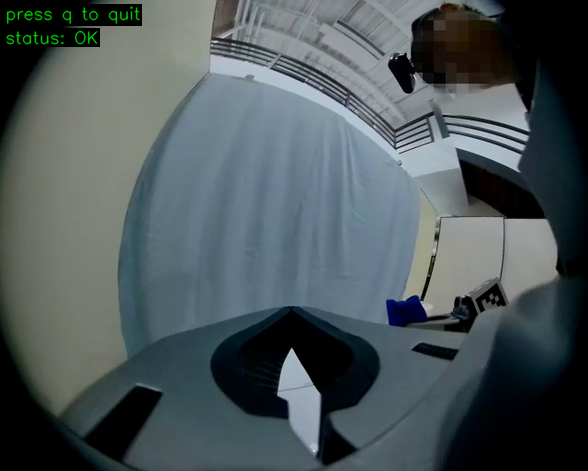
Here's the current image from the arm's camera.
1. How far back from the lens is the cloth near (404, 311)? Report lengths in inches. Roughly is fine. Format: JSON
{"answer_in": 8}
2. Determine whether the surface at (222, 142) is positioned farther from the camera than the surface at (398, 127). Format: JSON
{"answer": false}
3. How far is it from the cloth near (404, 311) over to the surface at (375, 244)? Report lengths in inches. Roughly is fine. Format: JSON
{"answer_in": 25}
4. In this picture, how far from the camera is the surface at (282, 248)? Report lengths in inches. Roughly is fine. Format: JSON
{"answer_in": 23}
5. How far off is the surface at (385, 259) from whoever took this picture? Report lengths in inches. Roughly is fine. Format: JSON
{"answer_in": 32}
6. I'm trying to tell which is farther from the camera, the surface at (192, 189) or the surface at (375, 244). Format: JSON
{"answer": "surface at (375, 244)"}
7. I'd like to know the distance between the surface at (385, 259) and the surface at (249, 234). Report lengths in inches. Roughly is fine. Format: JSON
{"answer_in": 34}
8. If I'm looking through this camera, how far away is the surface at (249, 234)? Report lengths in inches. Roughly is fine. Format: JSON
{"answer_in": 21}
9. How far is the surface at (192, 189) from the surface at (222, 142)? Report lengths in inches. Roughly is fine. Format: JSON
{"answer_in": 9}
